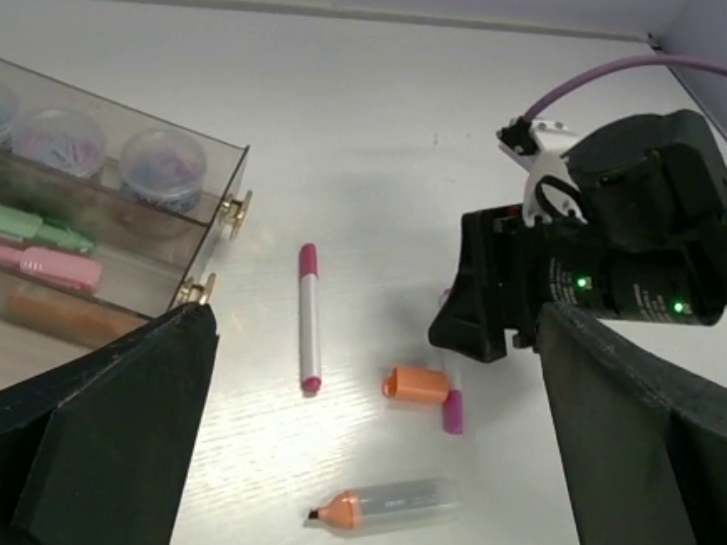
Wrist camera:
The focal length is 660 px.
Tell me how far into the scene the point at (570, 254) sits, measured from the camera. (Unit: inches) 15.6 in
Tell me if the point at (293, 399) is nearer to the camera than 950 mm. Yes
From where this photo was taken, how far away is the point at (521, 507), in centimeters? 45.4 cm
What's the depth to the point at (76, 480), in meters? 0.091 m
